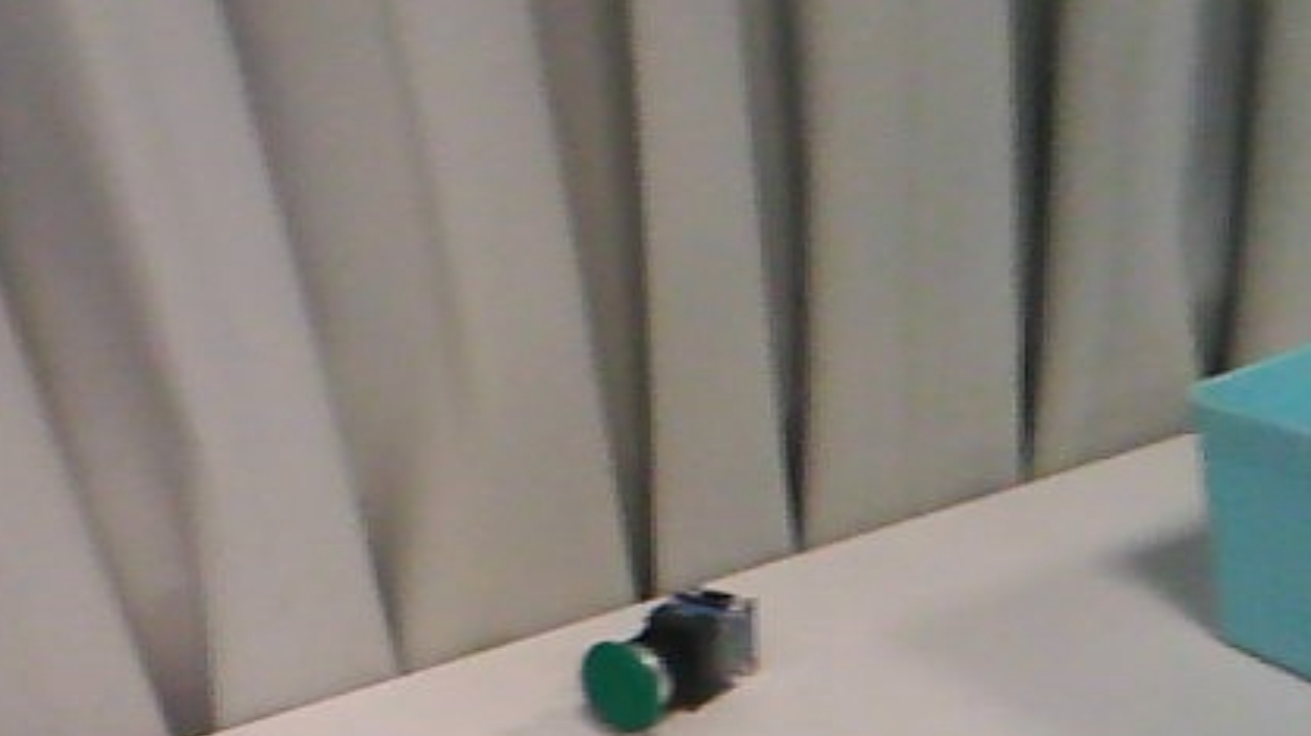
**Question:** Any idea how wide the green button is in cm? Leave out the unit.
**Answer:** 3.4

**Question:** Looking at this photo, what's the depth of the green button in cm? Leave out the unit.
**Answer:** 58.3

